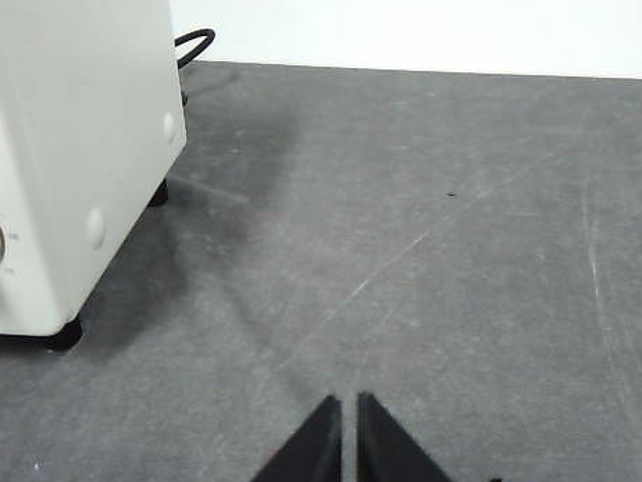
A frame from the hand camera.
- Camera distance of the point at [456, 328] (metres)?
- approximately 0.319 metres
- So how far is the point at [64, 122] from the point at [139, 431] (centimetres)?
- approximately 13.0 centimetres
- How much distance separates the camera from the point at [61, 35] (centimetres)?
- approximately 25.6 centimetres
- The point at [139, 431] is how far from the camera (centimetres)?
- approximately 26.2 centimetres
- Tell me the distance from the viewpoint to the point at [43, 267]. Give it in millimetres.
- approximately 252 millimetres
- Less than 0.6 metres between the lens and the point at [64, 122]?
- yes
